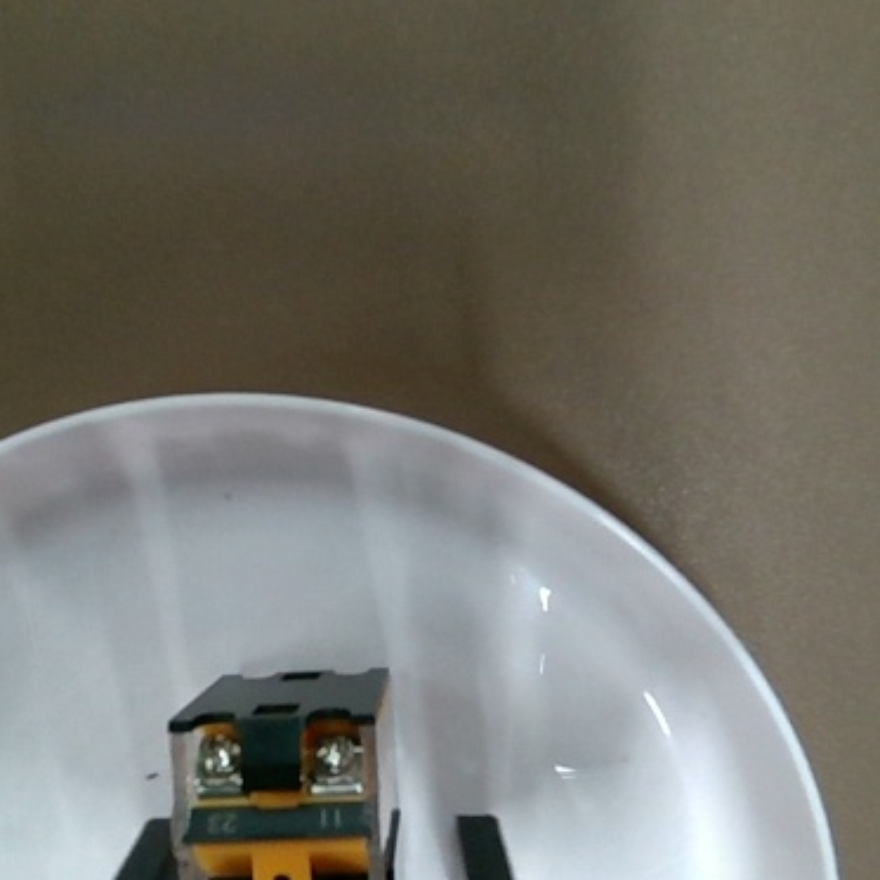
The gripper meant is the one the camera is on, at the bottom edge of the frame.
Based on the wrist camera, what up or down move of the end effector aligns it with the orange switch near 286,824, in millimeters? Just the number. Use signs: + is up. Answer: 25
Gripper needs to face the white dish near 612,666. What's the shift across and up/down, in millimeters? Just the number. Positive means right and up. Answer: 48, 39
